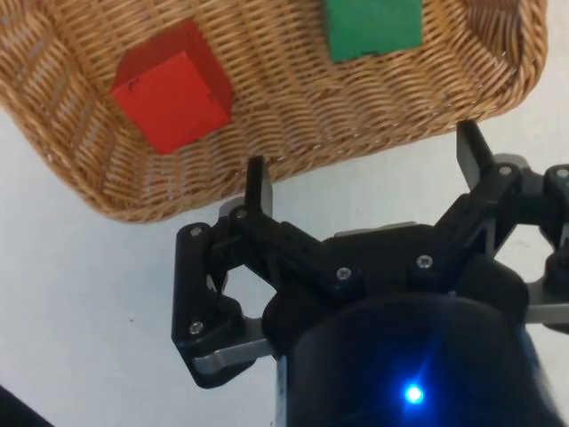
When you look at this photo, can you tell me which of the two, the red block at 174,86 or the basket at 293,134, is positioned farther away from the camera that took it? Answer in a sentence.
It would be the basket.
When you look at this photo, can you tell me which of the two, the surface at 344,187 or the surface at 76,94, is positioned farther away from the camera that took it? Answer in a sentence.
It would be the surface at 344,187.
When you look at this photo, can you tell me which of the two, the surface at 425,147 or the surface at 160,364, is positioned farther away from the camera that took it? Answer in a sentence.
It would be the surface at 160,364.
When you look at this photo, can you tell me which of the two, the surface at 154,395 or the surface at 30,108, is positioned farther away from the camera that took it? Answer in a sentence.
It would be the surface at 154,395.
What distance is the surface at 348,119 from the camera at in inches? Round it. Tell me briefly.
About 14 in.
